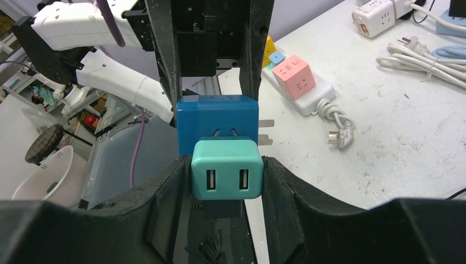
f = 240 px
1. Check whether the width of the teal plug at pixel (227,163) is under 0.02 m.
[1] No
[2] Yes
[1] No
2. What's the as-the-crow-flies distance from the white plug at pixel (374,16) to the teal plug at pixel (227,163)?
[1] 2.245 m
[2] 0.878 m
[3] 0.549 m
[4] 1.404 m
[3] 0.549 m
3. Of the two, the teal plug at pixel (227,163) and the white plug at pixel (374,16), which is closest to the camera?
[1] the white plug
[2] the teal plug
[2] the teal plug
